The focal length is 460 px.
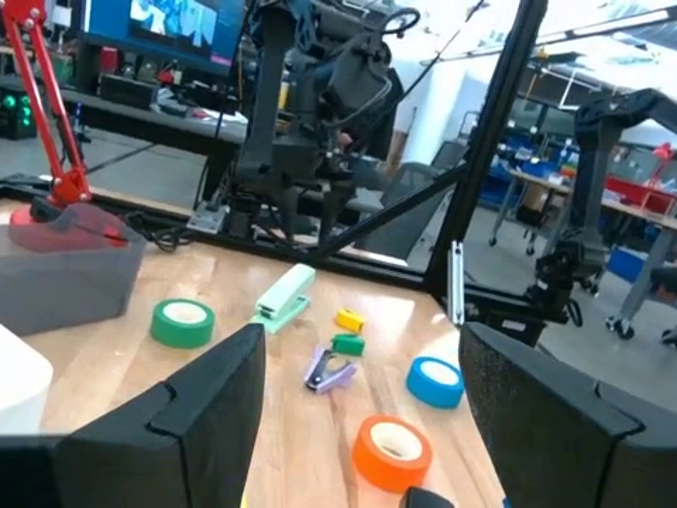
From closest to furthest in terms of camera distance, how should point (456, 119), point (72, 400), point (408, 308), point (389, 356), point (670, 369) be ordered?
point (72, 400) < point (389, 356) < point (408, 308) < point (670, 369) < point (456, 119)

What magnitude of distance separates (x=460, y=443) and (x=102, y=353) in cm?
34.3

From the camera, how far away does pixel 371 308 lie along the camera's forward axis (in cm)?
68.9

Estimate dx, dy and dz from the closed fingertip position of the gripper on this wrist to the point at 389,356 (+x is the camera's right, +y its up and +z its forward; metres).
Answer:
(0.057, -0.104, 0.448)

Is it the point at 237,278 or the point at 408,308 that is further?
the point at 408,308

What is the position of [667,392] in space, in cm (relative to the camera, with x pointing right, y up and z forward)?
(204.6, -86.6, 289.8)

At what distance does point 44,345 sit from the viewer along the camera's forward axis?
391mm

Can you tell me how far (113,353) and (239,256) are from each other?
337 millimetres

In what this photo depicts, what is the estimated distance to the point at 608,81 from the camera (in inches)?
192.72

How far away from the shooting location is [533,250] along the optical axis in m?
4.857

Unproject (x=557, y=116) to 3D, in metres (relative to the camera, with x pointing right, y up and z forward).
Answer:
(2.313, 1.453, 4.925)

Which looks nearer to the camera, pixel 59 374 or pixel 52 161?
pixel 59 374

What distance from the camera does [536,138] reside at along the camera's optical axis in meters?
5.039

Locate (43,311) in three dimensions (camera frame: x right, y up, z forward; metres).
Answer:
(-0.265, -0.051, 0.394)

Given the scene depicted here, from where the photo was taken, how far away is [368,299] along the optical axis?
2.350 feet

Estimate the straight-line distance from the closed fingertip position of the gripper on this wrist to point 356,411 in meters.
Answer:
0.350

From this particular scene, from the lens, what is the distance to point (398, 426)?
391 millimetres

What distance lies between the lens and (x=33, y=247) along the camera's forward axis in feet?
1.595

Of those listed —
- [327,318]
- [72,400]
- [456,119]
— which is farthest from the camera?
[456,119]

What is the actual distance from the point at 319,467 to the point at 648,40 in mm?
5274

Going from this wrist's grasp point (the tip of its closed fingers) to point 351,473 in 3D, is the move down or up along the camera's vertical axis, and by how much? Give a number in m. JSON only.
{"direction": "down", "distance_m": 0.151}

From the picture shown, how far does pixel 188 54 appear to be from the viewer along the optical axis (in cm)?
123.0

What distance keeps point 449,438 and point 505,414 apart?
38.7 cm

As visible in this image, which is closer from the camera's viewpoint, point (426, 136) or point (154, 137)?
point (154, 137)

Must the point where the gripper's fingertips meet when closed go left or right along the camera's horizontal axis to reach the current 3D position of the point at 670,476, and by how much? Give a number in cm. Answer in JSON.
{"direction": "right", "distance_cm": 3.1}

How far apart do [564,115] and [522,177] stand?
804 mm

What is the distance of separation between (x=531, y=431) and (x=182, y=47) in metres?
1.339
